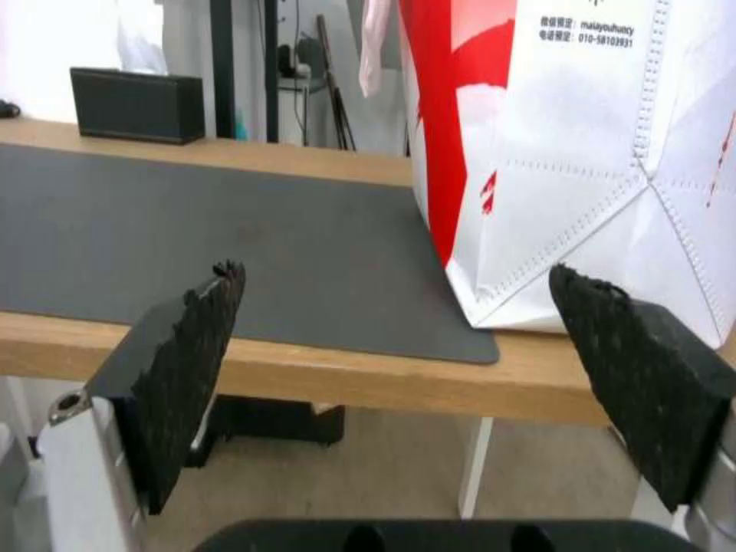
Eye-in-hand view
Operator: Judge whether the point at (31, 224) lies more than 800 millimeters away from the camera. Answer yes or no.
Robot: no
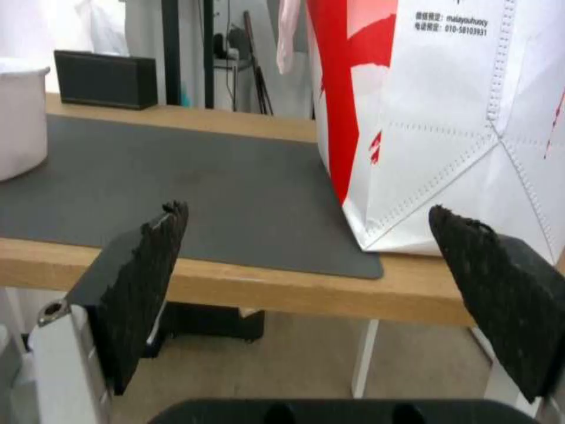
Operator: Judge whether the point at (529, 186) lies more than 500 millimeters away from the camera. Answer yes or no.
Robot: no
